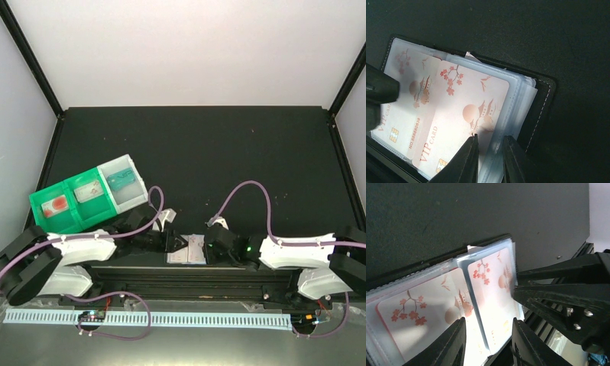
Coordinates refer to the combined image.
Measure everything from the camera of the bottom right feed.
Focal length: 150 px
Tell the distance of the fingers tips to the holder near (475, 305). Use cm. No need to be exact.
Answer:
3 cm
